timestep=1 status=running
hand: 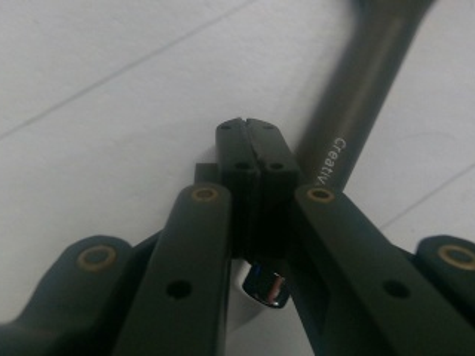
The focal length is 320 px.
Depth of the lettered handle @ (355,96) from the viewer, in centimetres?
10.7 cm.
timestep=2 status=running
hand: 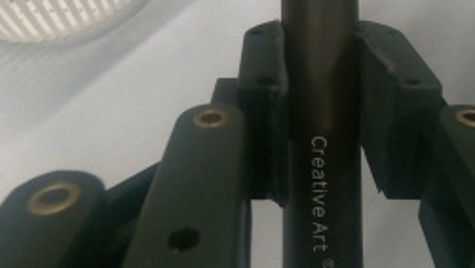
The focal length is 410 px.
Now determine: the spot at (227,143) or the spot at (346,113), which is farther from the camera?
The spot at (346,113).
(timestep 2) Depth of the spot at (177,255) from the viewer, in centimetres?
5.4 cm.
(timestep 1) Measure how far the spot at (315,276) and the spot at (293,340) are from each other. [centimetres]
5.7 cm.
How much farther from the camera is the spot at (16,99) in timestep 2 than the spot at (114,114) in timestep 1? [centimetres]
13.3 cm.
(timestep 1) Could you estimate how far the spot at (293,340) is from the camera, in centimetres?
11.5 cm.
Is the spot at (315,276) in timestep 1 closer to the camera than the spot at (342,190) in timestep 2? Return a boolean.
True
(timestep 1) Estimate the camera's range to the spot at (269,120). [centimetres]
11.3 cm.
